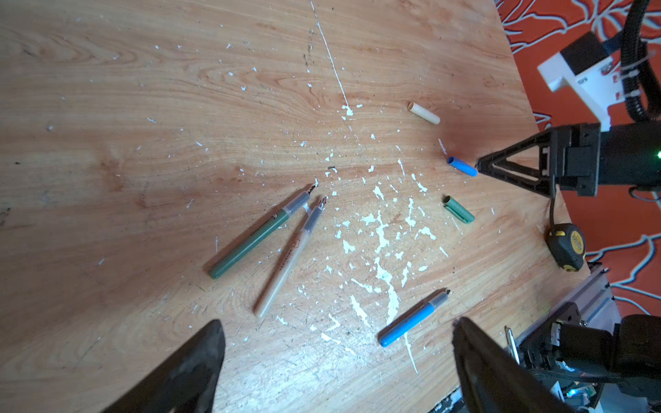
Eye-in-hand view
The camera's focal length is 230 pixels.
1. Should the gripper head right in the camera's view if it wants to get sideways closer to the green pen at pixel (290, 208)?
no
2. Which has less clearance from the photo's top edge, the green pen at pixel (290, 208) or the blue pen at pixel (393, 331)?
the green pen
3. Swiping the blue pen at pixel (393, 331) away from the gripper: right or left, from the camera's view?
right
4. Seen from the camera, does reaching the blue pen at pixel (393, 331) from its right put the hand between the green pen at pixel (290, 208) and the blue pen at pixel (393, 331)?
no
